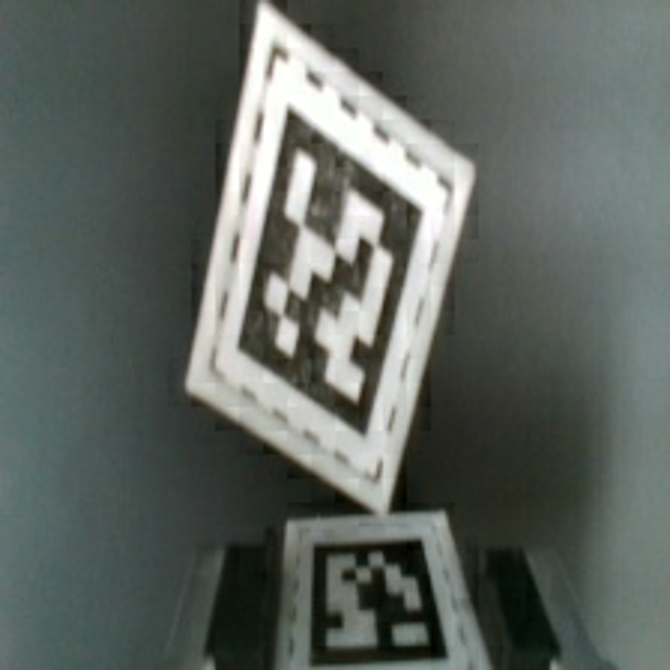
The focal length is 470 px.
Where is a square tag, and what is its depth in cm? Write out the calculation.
Position in the image: (339, 216)
Edge pixels: (216, 236), (445, 282)
Span in the image = √((445 − 216)² + (282 − 236)²) = 234 px
True span ≈ 3.1 cm
Distance = focal length × true span / span in the image = 470 × 3.1 / 234 = 6.2 cm
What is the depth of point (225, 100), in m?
0.089
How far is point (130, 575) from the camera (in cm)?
10.1
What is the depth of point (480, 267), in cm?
9.6
